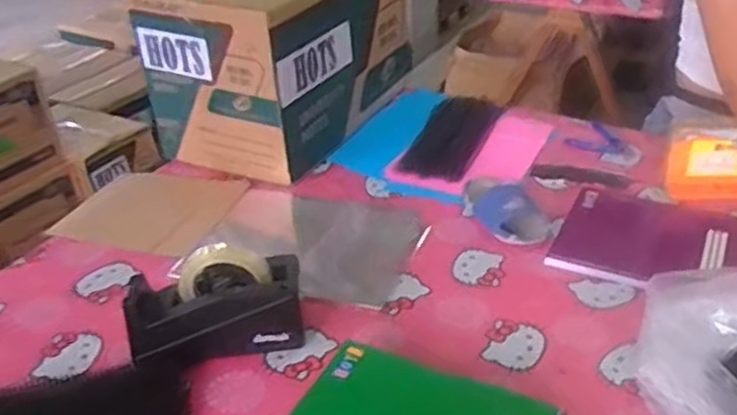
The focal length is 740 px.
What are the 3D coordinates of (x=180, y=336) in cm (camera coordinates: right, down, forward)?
(-21.9, 15.1, 89.4)

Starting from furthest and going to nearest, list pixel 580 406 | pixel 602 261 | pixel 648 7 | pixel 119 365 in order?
1. pixel 648 7
2. pixel 602 261
3. pixel 119 365
4. pixel 580 406

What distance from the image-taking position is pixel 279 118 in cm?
119.7

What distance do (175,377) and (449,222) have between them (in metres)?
0.463

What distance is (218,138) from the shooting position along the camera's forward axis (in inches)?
50.53

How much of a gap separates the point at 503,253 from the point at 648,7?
1588 millimetres

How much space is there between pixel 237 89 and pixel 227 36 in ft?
0.299

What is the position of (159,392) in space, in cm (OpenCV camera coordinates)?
(-23.5, 20.9, 86.7)

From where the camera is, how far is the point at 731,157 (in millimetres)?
1136

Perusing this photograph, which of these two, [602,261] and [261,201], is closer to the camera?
[602,261]

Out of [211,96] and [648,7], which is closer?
[211,96]

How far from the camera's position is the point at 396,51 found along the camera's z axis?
4.984 feet

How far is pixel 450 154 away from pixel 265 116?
0.361m

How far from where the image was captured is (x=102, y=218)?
1.210m

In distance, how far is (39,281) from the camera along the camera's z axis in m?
1.086

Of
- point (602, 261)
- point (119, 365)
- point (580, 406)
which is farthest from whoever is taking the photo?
point (602, 261)

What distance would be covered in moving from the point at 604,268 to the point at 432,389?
1.262 ft

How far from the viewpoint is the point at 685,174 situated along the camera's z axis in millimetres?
1158

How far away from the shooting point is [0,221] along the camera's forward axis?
2301 mm

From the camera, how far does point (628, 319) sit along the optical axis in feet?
3.032

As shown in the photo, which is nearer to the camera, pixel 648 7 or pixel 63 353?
pixel 63 353

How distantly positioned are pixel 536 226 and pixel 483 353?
0.845 ft

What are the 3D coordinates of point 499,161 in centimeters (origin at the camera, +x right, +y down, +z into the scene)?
(22.6, -7.9, 125.8)
